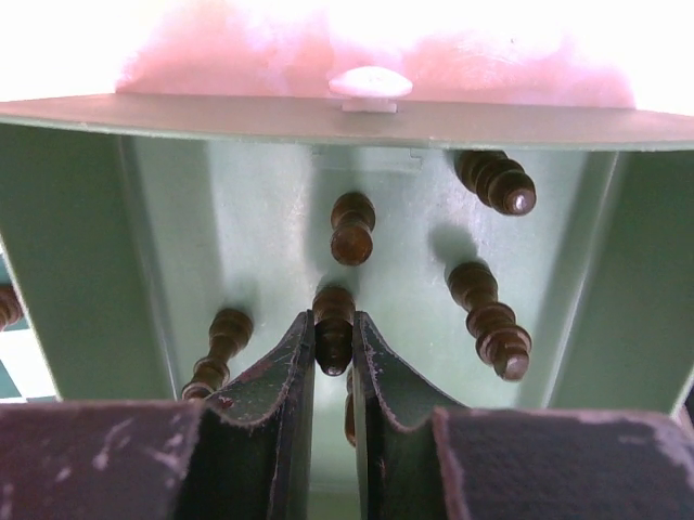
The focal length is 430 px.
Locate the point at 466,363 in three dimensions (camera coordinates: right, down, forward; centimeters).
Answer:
(5.3, 4.4, 18.7)

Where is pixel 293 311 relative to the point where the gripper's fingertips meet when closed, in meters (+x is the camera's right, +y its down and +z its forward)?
(-0.019, 0.000, 0.030)

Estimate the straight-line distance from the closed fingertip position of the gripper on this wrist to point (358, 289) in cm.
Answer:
2.7

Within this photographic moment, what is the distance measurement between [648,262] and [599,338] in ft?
0.124

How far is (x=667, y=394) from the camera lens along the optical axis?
123 millimetres

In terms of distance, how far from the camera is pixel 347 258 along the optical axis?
0.132 meters

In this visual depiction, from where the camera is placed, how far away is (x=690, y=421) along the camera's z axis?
0.160m

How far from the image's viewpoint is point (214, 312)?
181mm

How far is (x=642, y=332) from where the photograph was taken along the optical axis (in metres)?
0.135

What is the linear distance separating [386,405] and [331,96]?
109 mm

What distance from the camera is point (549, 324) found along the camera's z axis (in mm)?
176

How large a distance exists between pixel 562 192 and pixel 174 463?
0.157 m

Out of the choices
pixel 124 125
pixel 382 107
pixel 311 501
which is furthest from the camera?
pixel 311 501

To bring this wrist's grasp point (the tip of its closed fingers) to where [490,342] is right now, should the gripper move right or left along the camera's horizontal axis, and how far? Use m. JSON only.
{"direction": "right", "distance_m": 0.047}

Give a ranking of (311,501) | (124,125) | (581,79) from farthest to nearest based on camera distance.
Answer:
(311,501) > (581,79) > (124,125)

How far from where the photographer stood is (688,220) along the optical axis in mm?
118

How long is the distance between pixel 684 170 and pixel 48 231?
0.595 ft

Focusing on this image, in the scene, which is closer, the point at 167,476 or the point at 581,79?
the point at 167,476

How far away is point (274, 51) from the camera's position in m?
0.138

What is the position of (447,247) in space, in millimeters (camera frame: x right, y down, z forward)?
(39, -6, 164)

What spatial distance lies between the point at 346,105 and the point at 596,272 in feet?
0.382

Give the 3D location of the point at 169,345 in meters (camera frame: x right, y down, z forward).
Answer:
(-0.079, 0.036, 0.188)

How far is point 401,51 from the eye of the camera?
0.447 feet

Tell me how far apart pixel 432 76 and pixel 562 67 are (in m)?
0.042

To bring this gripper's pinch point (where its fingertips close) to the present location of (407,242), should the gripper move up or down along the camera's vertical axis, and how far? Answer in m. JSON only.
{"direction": "up", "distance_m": 0.028}

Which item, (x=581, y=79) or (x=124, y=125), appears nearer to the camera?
(x=124, y=125)

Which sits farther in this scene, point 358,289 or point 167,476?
point 358,289
